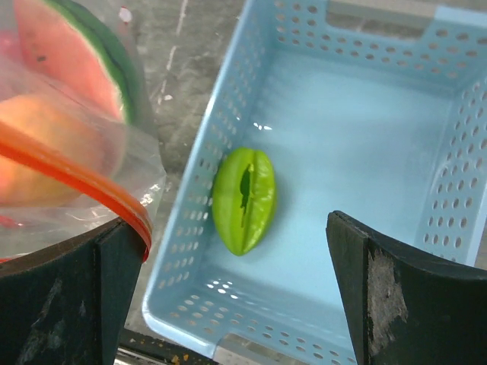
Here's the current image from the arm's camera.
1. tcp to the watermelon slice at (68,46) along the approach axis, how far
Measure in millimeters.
102 millimetres.
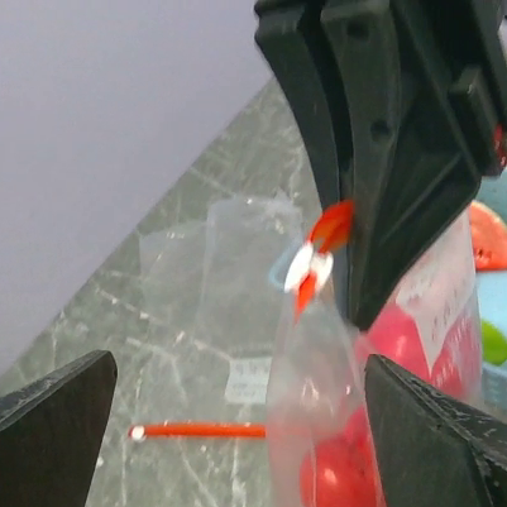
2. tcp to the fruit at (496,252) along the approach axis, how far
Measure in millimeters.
280 millimetres.
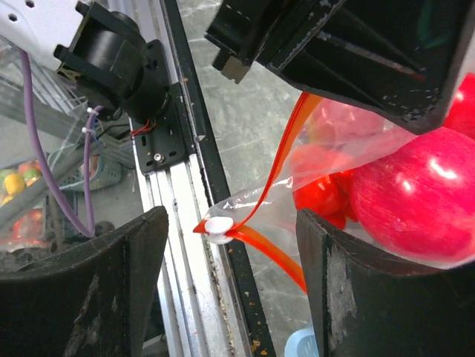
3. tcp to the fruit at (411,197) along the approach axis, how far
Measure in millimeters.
6 millimetres.
